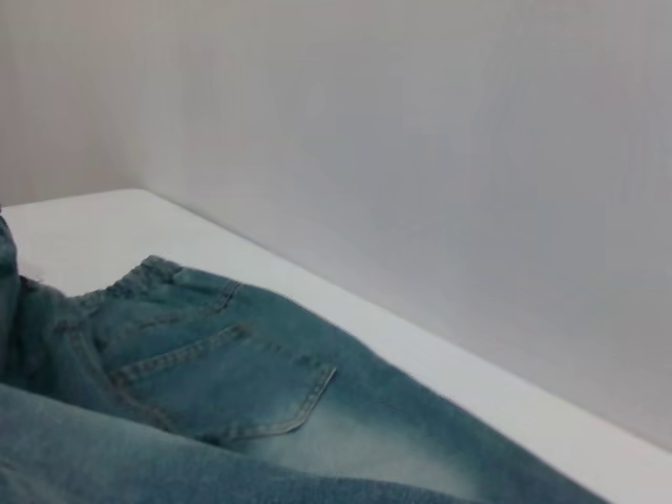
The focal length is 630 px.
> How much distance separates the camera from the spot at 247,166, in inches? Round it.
Around 26 in.
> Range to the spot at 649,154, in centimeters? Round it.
I'd estimate 37 cm.
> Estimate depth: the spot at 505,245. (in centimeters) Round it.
45 cm from the camera.
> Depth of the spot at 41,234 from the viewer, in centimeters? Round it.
It's roughly 70 cm from the lens.
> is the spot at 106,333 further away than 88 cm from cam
No.
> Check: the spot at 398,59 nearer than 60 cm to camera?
Yes.
